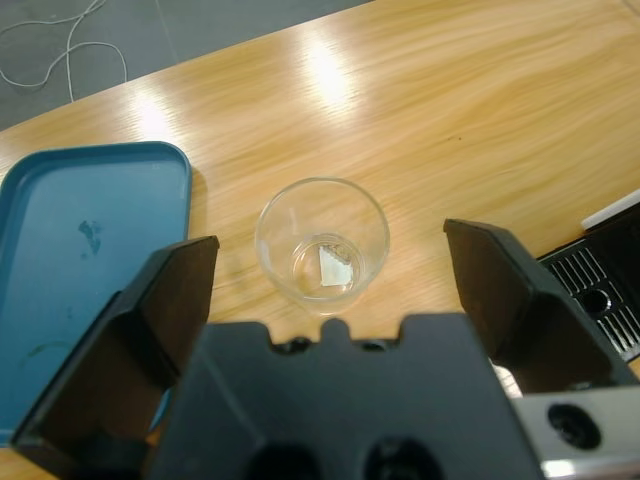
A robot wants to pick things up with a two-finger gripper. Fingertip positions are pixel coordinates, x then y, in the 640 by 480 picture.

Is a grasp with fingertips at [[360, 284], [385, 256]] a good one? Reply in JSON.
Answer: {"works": false, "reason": "too_narrow"}

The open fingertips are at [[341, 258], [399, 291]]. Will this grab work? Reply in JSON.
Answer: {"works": true}

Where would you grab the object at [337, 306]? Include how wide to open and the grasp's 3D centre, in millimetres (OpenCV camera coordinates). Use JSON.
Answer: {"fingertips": [[356, 260], [390, 280]], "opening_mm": 31, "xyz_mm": [36, 9, 229]}

